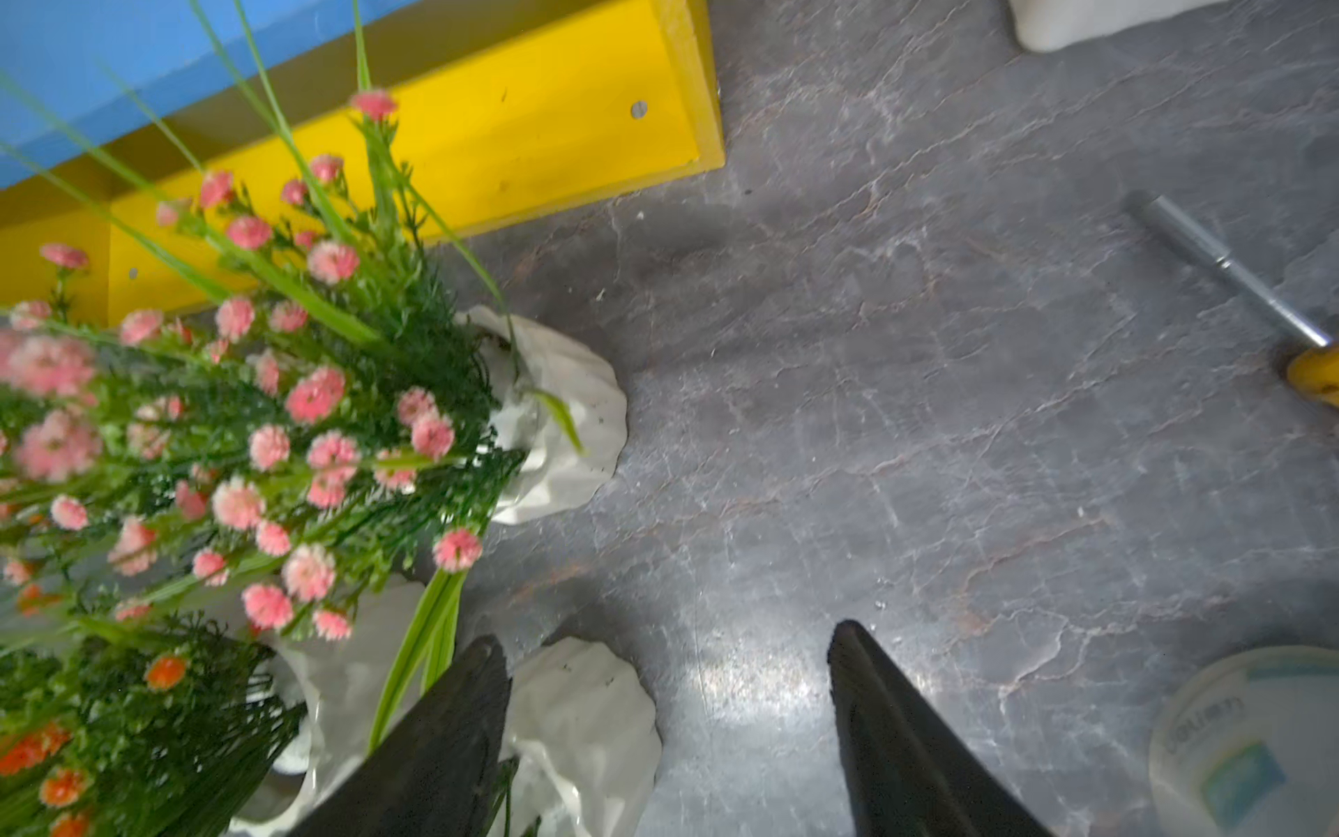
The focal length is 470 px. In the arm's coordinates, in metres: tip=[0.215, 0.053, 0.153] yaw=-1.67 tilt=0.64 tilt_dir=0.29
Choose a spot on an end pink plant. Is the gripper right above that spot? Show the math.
End pink plant: at (457, 550)
Where the gripper would land: (742, 550)
Error right in the picture ≈ -0.053 m
Error up in the picture ≈ 0.020 m
Picture right, in the arm's axes = (cos(yaw), sin(yaw)) = (cos(-1.67), sin(-1.67)) = (-0.099, -0.995)
Picture up, in the arm's axes = (-sin(yaw), cos(yaw)) = (0.995, -0.099)
Move = error right * picture right + error up * picture up = -0.053 * (-0.099, -0.995) + 0.020 * (0.995, -0.099) = (0.025, 0.051) m
Target = tip + move = (0.215, 0.053) + (0.025, 0.051) = (0.240, 0.104) m
Distance to move = sqrt(0.025^2 + 0.051^2) = 0.057 m
Lined up (within 0.02 m)? 0.057 >= 0.02, so no
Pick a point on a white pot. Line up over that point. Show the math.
White pot: at (583, 739)
Where the gripper would land: (742, 550)
Error right in the picture ≈ -0.060 m
Error up in the picture ≈ -0.066 m
Picture right, in the arm's axes = (cos(yaw), sin(yaw)) = (cos(-1.67), sin(-1.67)) = (-0.099, -0.995)
Picture up, in the arm's axes = (-sin(yaw), cos(yaw)) = (0.995, -0.099)
Move = error right * picture right + error up * picture up = -0.060 * (-0.099, -0.995) + (-0.066) * (0.995, -0.099) = (-0.060, 0.066) m
Target = tip + move = (0.215, 0.053) + (-0.060, 0.066) = (0.155, 0.119) m
Distance to move = sqrt((-0.060)^2 + 0.066^2) = 0.089 m
Lined up before the move (within 0.02 m)? 0.089 >= 0.02, so no
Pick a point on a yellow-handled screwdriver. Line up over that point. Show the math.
Yellow-handled screwdriver: at (1164, 216)
Where the gripper would land: (742, 550)
Error right in the picture ≈ 0.174 m
Error up in the picture ≈ 0.134 m
Picture right, in the arm's axes = (cos(yaw), sin(yaw)) = (cos(-1.67), sin(-1.67)) = (-0.099, -0.995)
Picture up, in the arm's axes = (-sin(yaw), cos(yaw)) = (0.995, -0.099)
Move = error right * picture right + error up * picture up = 0.174 * (-0.099, -0.995) + 0.134 * (0.995, -0.099) = (0.116, -0.186) m
Target = tip + move = (0.215, 0.053) + (0.116, -0.186) = (0.331, -0.133) m
Distance to move = sqrt(0.116^2 + (-0.186)^2) = 0.219 m
Lined up before the move (within 0.02 m)? 0.219 >= 0.02, so no
